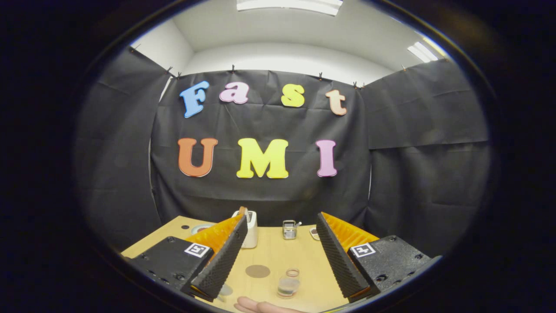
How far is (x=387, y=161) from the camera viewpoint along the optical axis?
87.0cm

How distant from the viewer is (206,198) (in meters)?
0.836

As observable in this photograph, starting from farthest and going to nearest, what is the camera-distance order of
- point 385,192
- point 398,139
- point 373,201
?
point 373,201
point 385,192
point 398,139

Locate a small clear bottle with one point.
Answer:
(288, 283)

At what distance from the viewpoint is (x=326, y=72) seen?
110.8 centimetres

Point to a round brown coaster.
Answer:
(258,271)

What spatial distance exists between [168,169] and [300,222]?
99.8 centimetres

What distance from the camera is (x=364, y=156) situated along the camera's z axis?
1027mm

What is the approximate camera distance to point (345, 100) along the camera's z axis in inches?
42.81

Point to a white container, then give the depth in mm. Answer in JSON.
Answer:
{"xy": [251, 233], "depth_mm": 535}

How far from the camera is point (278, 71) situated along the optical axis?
1.020 metres

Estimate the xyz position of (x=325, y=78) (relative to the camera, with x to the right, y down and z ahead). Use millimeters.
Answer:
(418, -912, 1090)

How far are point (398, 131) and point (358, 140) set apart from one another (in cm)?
36.3

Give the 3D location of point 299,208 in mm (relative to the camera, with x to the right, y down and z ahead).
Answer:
(121, 361, 920)

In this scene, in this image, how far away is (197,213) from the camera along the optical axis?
2.672 feet

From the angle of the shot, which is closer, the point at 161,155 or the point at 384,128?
the point at 161,155

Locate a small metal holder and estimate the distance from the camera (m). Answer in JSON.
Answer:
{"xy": [289, 229], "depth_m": 0.669}

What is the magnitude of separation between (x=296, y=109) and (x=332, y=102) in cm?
34.3

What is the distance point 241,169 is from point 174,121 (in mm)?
733

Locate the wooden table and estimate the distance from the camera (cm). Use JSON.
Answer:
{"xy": [304, 261], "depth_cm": 44.5}

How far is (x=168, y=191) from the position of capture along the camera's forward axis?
794 millimetres

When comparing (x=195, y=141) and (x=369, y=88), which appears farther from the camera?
(x=369, y=88)
